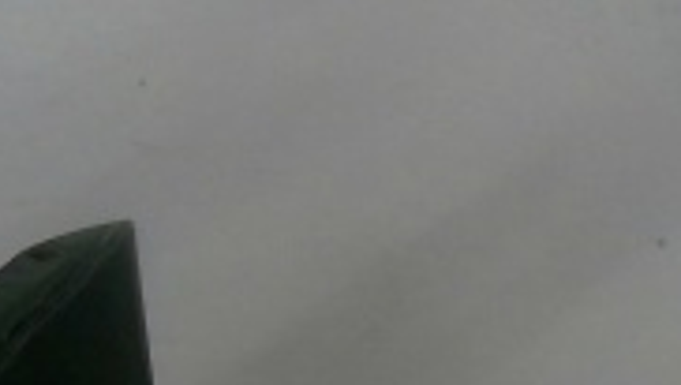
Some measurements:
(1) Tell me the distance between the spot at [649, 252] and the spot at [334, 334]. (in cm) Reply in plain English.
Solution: approx 7.5cm
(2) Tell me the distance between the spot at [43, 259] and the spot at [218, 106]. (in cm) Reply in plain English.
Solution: approx 9.8cm
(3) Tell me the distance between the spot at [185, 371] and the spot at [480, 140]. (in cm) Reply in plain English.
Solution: approx 8.3cm
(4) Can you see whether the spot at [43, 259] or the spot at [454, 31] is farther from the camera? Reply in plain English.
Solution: The spot at [454, 31], I'd say.
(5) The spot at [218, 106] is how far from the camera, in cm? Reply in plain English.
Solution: 18.3cm, roughly.
